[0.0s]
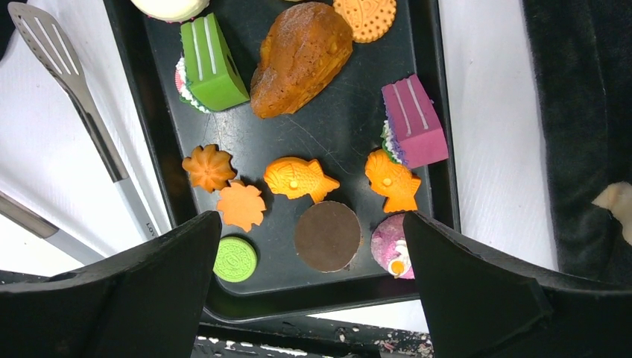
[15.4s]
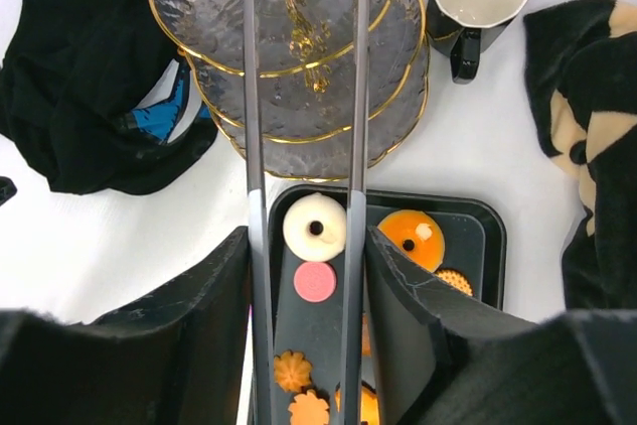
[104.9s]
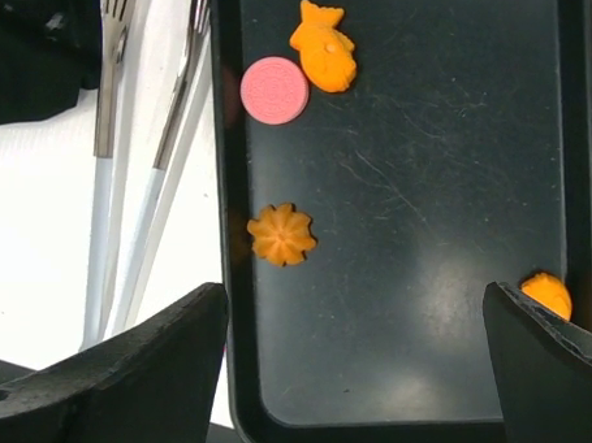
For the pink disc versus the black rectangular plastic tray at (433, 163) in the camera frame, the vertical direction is up.
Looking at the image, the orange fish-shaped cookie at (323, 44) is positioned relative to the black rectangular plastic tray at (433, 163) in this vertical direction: up.
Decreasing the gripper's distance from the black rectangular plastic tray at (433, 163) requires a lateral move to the right.
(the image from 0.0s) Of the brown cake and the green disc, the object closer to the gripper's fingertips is the brown cake.
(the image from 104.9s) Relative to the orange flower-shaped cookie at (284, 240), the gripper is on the right.
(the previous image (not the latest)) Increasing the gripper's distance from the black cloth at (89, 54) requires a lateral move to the right.
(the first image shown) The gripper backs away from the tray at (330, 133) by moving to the left.
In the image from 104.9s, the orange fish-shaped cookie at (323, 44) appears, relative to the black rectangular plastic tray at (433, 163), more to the left.
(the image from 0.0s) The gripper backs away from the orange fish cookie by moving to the left.
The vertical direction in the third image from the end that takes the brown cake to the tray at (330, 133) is up.
